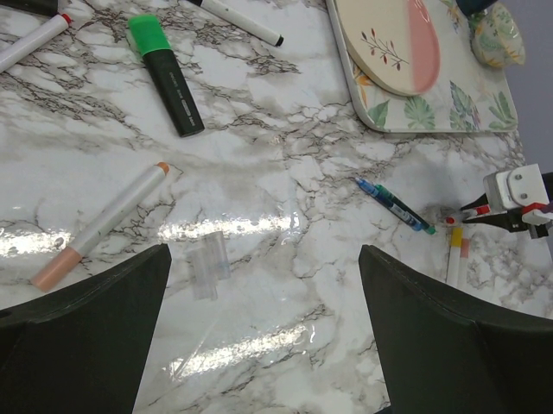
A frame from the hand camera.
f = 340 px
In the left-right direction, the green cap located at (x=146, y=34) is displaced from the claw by 104mm to the left.
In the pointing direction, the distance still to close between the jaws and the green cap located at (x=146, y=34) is 211mm.
